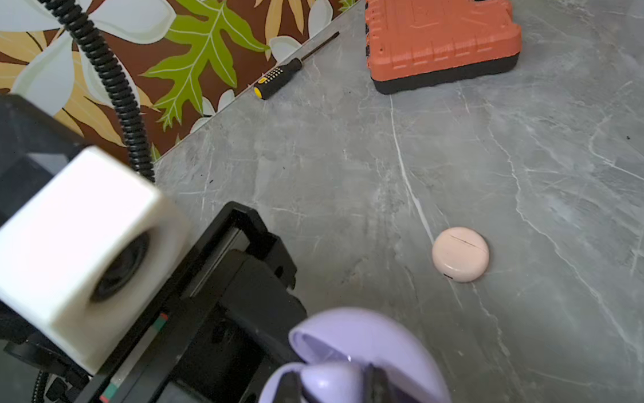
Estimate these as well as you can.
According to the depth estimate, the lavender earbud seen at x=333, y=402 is 8.9cm from the camera.
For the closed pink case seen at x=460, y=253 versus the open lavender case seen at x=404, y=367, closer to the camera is the open lavender case.
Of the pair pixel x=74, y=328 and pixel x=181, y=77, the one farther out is pixel x=181, y=77.
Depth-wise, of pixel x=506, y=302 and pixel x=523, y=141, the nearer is pixel x=506, y=302.
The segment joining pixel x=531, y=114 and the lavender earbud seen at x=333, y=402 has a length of 45.7cm.
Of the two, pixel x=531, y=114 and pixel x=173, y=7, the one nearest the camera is pixel x=531, y=114.
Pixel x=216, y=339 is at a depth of 14.3cm.
